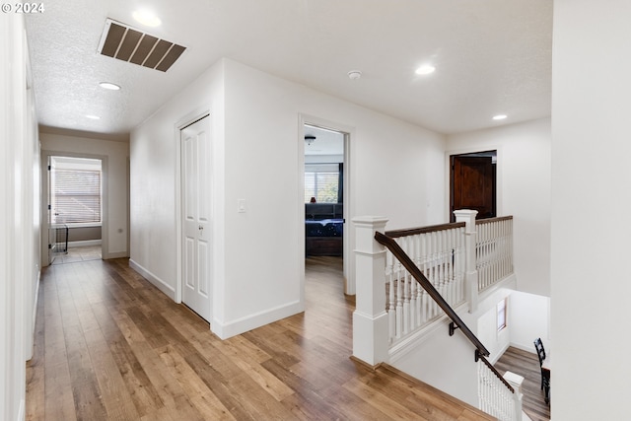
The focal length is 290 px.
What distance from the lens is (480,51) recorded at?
8.02 ft

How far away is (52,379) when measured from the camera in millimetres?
1946

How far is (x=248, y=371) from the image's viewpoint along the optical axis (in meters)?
2.02

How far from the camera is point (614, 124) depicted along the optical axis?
1.42 metres

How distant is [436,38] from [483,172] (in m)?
4.12

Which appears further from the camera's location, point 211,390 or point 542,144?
point 542,144

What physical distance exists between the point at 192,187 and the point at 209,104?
37.3 inches

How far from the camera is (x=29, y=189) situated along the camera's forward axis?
206 cm

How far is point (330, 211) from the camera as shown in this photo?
766 cm

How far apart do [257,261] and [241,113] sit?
1.38 metres

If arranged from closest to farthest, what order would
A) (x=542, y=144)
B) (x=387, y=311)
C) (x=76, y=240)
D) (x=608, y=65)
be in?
(x=608, y=65) → (x=387, y=311) → (x=542, y=144) → (x=76, y=240)

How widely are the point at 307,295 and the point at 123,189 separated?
16.6 ft

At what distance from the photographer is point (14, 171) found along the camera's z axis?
4.16 ft

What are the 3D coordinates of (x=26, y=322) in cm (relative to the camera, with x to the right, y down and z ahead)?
(-188, 73, 188)

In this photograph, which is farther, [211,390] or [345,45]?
[345,45]

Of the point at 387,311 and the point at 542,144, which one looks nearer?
the point at 387,311

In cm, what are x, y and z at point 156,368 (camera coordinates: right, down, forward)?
(-113, 112, 206)

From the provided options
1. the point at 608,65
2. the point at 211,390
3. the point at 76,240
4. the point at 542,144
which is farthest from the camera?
the point at 76,240

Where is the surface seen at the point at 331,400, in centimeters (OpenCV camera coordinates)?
(10, 112, 171)

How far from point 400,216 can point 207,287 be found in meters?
2.99

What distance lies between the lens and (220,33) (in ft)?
7.06

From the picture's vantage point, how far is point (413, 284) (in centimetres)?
249

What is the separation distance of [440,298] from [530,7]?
6.96ft
